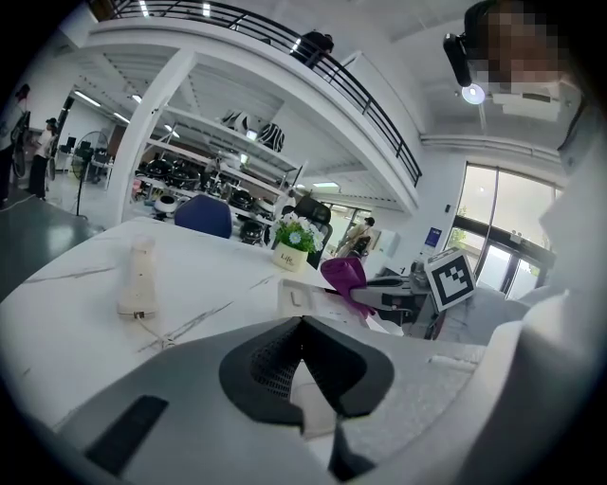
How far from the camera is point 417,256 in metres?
2.915

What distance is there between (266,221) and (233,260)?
59.27 inches

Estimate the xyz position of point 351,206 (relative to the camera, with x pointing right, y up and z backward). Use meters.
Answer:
(1.768, 1.353, -4.813)

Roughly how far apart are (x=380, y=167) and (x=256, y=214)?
2291mm

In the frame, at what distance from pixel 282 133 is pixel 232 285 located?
203.2 cm

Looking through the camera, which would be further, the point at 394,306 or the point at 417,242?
the point at 417,242

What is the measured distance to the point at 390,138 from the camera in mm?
2345

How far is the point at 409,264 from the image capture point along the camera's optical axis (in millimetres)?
3021

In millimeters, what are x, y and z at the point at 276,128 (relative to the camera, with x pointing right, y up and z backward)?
(-315, 1478, -1516)

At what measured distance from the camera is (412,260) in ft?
9.826

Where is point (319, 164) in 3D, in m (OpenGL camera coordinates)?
(0.494, 2.220, -3.651)

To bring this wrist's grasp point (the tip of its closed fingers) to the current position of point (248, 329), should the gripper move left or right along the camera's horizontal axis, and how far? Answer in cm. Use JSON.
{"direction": "left", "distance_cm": 4.2}

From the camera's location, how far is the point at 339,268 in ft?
0.809

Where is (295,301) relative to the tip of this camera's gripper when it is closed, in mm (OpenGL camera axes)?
(-17, -34, -99)

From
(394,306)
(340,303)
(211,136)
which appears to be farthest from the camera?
(211,136)

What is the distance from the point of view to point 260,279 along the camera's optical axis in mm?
346

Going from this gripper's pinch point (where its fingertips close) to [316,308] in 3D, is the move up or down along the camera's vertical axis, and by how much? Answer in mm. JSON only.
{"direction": "down", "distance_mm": 47}

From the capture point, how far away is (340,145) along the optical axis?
244.3cm

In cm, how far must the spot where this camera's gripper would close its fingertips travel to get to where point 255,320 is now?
15.0

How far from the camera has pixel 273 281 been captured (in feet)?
1.196

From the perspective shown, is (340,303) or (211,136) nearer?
(340,303)

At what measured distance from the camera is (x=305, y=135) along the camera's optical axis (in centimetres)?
253.4

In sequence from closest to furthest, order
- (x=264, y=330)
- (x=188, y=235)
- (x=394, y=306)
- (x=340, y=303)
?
(x=264, y=330)
(x=394, y=306)
(x=340, y=303)
(x=188, y=235)

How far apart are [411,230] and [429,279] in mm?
4062

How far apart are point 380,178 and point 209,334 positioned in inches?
124.61

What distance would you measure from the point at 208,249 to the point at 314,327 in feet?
1.318

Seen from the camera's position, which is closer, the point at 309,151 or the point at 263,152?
the point at 263,152
